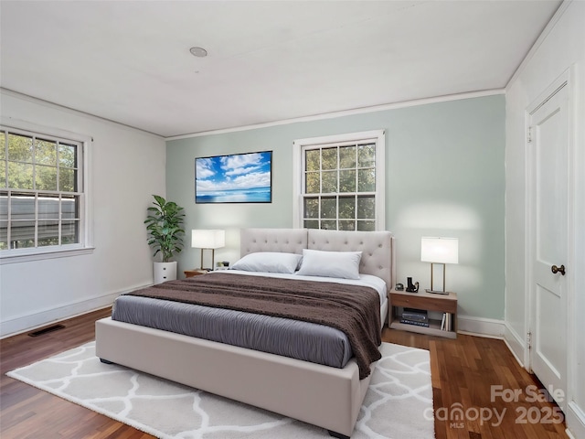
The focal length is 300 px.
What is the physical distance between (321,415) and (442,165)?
293 cm

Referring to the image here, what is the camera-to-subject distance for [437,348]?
2.93m

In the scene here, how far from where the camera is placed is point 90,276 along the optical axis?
4055 mm

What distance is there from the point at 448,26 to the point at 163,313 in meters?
3.05

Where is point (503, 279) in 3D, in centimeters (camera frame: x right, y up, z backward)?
(228, -65, -321)

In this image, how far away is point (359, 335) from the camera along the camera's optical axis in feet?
6.70

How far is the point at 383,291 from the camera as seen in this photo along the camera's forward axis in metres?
3.26

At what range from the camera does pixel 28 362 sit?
103 inches

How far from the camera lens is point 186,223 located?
5098 millimetres

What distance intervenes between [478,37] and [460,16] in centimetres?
37

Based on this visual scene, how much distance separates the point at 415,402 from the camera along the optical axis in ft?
6.75

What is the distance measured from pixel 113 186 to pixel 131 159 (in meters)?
0.52

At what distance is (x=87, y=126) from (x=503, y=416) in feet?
17.3

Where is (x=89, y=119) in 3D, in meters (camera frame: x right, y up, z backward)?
(-2.76, 1.36, -4.02)

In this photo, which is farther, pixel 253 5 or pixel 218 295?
pixel 218 295

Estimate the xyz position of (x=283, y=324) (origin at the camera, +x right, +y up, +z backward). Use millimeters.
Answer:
(-57, -689, -1952)

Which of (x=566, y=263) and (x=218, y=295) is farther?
(x=218, y=295)

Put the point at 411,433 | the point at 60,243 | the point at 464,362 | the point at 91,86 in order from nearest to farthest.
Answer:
the point at 411,433
the point at 464,362
the point at 91,86
the point at 60,243

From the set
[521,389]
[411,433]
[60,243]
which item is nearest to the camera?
[411,433]

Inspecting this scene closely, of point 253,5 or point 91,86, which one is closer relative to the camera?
point 253,5

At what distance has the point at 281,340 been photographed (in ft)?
6.24

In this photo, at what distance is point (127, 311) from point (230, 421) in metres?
1.29

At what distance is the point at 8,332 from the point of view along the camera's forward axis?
322 cm
